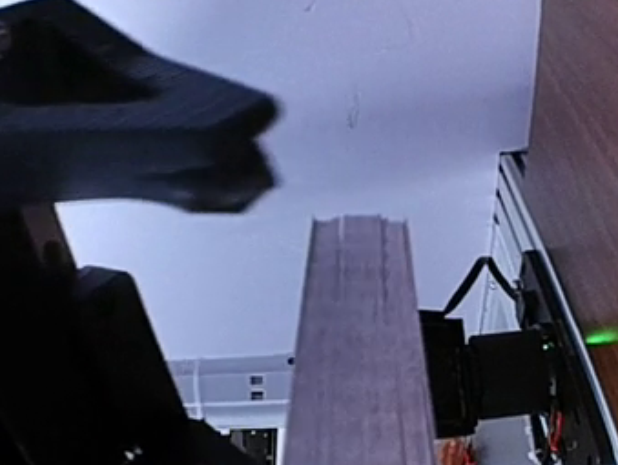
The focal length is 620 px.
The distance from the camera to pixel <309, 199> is 0.60 m.
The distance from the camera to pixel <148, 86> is 0.08 m.
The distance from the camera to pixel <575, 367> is 0.38 m.
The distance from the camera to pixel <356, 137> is 0.55 m.
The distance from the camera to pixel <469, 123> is 0.53 m.
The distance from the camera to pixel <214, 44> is 0.50 m.
